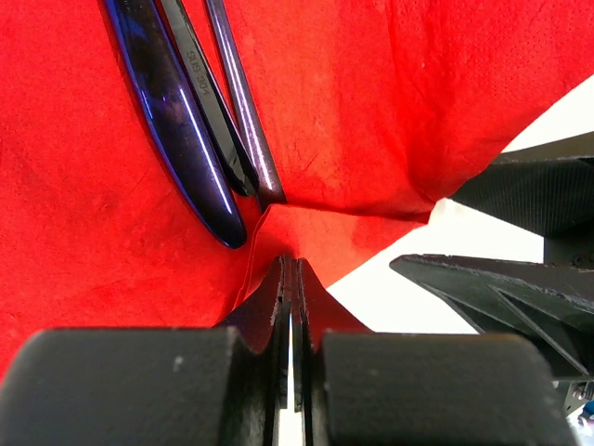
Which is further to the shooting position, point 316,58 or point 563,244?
point 563,244

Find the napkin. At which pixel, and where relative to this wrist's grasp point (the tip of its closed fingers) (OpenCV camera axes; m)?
(418,102), offset (0.051, -0.067, -0.004)

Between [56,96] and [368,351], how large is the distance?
11.2cm

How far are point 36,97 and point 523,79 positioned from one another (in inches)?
5.88

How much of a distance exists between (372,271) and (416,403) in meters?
0.16

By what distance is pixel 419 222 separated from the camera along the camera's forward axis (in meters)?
0.17

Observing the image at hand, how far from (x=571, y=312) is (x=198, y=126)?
0.13 metres

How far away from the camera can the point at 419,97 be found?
14.4 cm

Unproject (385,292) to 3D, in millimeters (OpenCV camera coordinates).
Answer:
(48, 36, 198)

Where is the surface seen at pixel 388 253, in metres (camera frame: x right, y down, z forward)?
(0.047, 0.014, 0.187)

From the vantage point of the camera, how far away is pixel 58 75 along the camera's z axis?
100mm

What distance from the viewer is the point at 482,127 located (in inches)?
5.27

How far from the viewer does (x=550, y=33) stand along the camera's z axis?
111 mm

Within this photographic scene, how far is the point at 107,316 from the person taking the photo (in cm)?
13.0

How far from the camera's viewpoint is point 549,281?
0.12 m

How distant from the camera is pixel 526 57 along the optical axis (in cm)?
11.7

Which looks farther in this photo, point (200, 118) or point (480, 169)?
point (480, 169)
